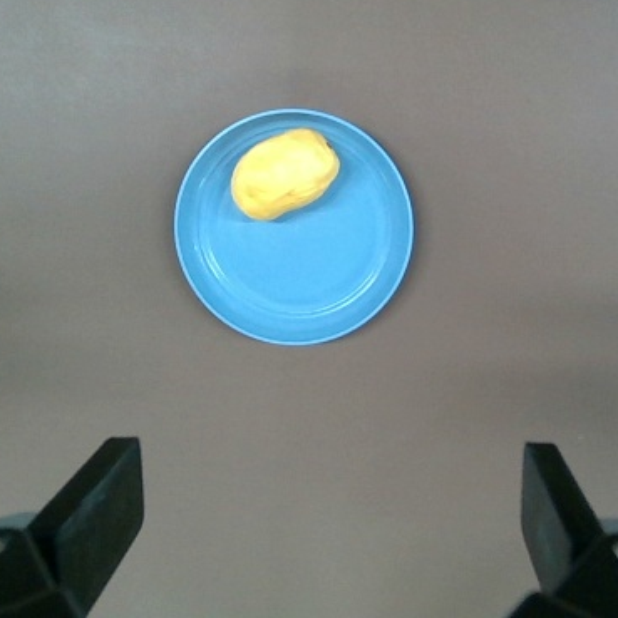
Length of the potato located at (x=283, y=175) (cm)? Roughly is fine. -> 9 cm
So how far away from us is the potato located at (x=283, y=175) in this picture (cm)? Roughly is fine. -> 51 cm
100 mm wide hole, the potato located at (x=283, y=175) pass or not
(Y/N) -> Y
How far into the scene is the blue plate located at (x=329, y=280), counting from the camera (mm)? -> 561 mm
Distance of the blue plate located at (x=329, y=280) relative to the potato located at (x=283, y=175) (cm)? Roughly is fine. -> 11 cm
